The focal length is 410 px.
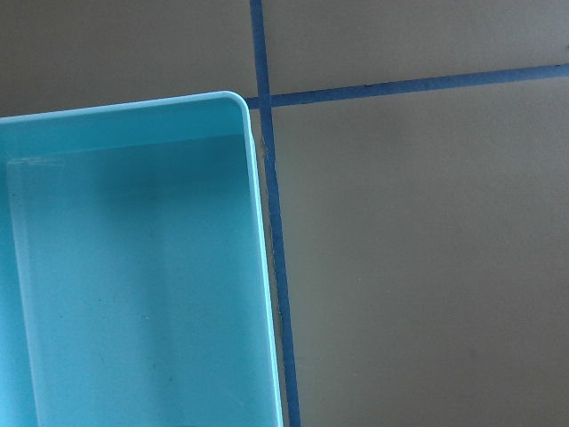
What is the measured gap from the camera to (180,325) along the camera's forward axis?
0.37m

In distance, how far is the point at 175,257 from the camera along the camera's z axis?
363mm

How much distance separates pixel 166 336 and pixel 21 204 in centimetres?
17.5

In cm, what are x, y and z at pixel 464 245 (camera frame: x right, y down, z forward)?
(15.4, 2.8, 35.4)

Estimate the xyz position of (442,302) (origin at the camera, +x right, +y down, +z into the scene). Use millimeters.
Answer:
(136, 78, 358)

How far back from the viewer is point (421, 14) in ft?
1.14

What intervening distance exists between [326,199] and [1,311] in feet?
1.00

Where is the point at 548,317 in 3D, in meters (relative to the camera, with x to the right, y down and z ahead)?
(0.227, 0.091, 0.355)

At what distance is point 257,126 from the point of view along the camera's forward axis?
1.170ft

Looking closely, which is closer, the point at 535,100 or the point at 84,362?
the point at 535,100

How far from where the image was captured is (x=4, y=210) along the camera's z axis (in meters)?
0.36

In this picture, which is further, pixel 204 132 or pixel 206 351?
pixel 206 351

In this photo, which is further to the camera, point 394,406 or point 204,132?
point 394,406

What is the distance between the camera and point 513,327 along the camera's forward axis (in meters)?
0.36

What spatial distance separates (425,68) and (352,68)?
6.1 cm

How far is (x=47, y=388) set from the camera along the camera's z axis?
373mm

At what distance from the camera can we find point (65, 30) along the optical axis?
14.13 inches

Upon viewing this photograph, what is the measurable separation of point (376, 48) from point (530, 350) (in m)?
0.29

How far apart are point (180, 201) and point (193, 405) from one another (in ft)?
0.60

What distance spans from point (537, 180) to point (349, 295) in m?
0.19

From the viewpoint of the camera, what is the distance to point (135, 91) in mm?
359
